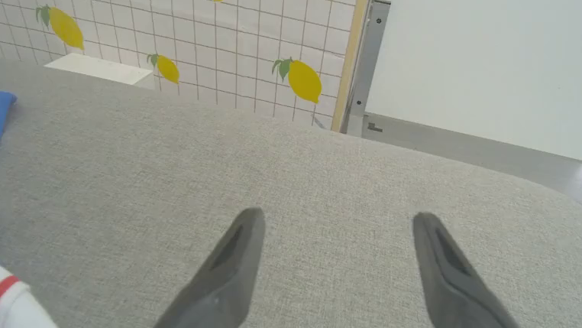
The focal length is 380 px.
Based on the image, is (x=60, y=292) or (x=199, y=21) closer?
(x=60, y=292)

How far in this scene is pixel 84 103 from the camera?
37.1 cm

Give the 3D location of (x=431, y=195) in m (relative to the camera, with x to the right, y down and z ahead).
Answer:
(0.120, 0.027, 0.311)

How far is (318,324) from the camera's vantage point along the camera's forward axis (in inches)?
7.78

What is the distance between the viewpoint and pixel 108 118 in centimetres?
35.4

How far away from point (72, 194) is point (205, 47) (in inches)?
27.69

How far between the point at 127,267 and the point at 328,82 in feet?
2.360

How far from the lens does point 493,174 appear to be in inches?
14.39

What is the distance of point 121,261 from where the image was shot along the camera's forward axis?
21.9 centimetres

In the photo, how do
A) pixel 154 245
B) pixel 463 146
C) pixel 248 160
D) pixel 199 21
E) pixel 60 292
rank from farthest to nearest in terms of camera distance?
pixel 463 146 → pixel 199 21 → pixel 248 160 → pixel 154 245 → pixel 60 292

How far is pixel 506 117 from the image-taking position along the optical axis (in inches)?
38.99

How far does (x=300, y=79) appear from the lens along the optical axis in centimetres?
88.2

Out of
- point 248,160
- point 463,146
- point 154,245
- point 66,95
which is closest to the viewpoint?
point 154,245

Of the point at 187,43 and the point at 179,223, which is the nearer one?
the point at 179,223

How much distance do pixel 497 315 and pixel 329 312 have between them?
0.488ft

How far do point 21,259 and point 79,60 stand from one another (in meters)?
0.897

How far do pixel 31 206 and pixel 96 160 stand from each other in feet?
0.192

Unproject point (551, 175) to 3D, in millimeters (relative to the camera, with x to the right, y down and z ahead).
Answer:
(783, 33, 1064)

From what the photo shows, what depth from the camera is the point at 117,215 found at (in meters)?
0.248

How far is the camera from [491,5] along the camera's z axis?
34.00 inches

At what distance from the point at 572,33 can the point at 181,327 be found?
42.99 inches

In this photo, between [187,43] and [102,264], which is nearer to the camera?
[102,264]

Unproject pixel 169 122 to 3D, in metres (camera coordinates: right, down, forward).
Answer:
(-0.112, -0.038, 0.363)
